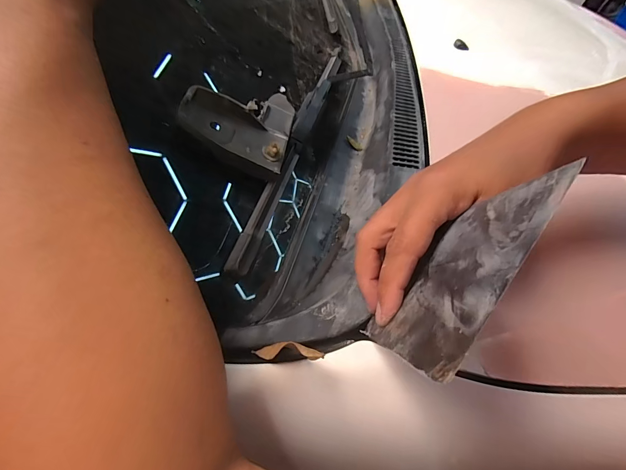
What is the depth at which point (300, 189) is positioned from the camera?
0.32 m

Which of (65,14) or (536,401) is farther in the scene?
(536,401)

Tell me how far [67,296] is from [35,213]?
33 mm

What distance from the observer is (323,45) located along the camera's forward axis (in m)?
0.50

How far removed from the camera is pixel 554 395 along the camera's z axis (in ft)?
0.81

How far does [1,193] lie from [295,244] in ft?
0.63

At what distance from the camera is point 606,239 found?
33.7cm

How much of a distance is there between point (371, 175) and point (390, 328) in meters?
0.19

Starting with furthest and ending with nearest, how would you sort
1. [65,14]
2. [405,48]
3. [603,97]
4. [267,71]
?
[405,48], [267,71], [603,97], [65,14]

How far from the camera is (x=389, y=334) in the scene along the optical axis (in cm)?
18.9

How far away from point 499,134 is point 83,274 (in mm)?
231

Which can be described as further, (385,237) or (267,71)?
(267,71)

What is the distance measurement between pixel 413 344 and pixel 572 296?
0.24m

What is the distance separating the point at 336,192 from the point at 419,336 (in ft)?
0.68

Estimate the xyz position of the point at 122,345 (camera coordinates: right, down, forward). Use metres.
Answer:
(-0.065, 0.038, 0.115)

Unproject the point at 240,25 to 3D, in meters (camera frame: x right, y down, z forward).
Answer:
(-0.083, -0.242, 0.388)

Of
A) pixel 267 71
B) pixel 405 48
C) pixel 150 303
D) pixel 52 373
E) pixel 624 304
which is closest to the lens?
pixel 52 373

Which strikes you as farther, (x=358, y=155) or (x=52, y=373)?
(x=358, y=155)

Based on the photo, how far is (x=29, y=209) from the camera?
12.1cm

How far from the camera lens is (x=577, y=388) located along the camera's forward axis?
0.830 ft

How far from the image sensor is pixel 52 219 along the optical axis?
123 mm

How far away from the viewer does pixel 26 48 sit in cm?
13.9

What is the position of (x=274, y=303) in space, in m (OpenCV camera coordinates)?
(-0.029, 0.051, 0.248)
